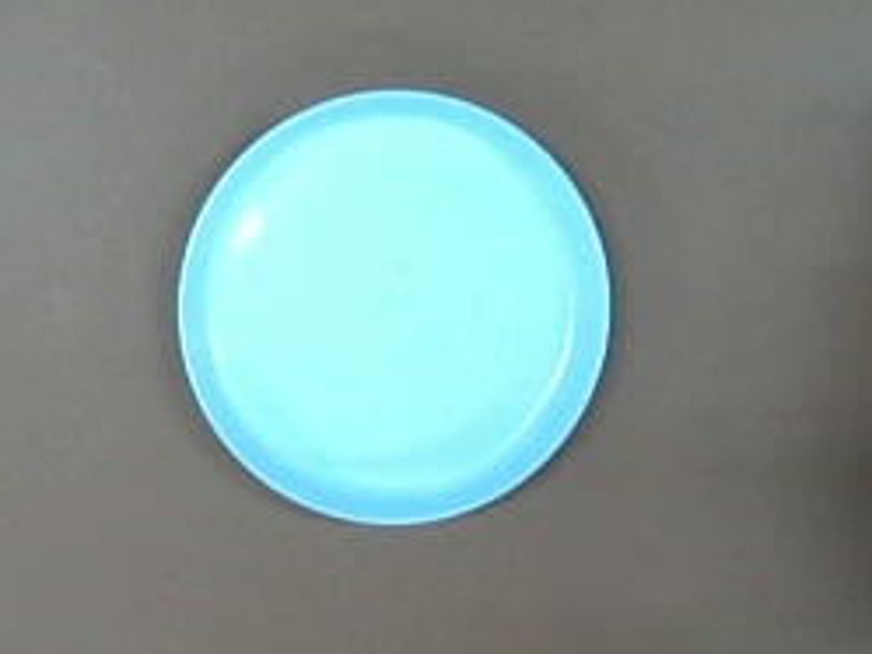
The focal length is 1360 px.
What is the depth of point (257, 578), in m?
0.62
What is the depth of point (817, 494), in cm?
61.1
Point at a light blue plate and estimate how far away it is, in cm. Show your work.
Location: (390, 288)
Opposite edges: (393, 92), (393, 522)
Size in the image = 522 - 92 = 430 px
Actual size ~ 18.5 cm
Depth = focal length * actual size / size in the image = 1360 * 18.5 / 430 = 58.5 cm
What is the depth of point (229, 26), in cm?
58.4
